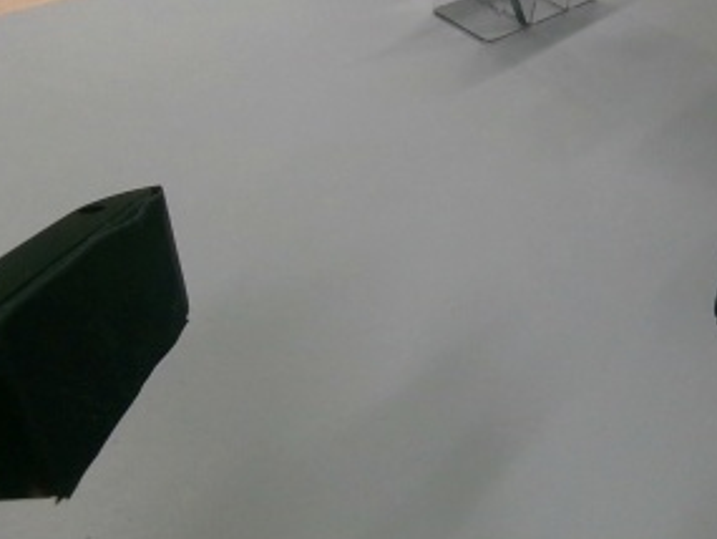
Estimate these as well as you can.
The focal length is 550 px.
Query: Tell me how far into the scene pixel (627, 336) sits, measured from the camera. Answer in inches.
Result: 8in
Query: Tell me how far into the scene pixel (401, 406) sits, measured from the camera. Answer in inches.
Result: 8in
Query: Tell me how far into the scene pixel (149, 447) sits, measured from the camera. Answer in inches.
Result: 8in
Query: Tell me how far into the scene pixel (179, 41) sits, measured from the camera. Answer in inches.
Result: 14in
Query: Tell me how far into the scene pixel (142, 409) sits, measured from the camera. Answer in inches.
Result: 8in
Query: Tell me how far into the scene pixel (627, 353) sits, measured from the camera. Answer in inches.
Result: 8in
